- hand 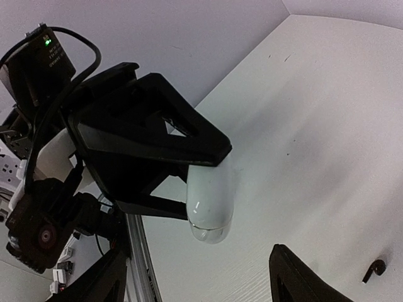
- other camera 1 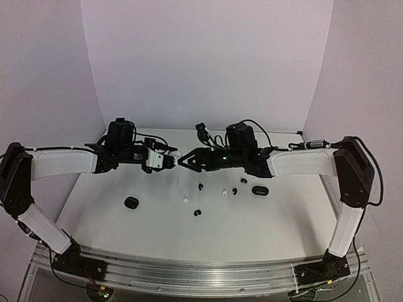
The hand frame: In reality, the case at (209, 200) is 22 mm wide.
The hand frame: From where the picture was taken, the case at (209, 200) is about 89 mm away.
